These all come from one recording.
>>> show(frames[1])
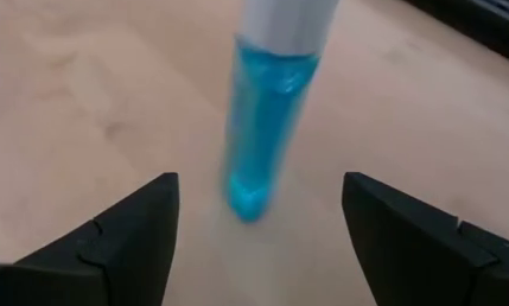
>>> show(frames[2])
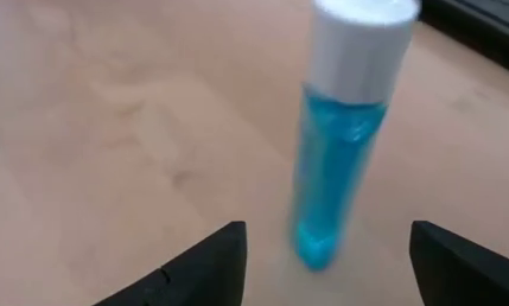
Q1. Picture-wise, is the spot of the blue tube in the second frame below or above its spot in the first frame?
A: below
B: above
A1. A: below

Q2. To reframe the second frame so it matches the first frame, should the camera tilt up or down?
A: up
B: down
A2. B: down

